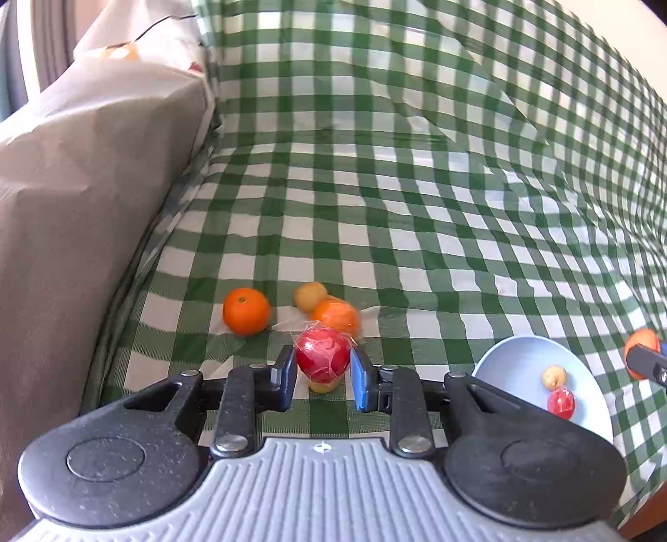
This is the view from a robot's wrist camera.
Q1. Find a red fruit and give the pixel.
A1. 322,353

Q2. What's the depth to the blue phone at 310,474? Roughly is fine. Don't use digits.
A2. no blue phone in this image

Q3. Point to a yellowish fruit.
A3. 309,296

Q4. Along the viewing direction, how far away is the small yellow fruit at 553,376? Roughly is fine. Don't use digits.
A4. twenty-three centimetres

Q5. Give the pixel coordinates of the green checked cloth.
A5. 375,209

Q6. Depth of the surface at 474,382 from the viewer? Roughly is fine. Don't use digits.
A6. nine centimetres

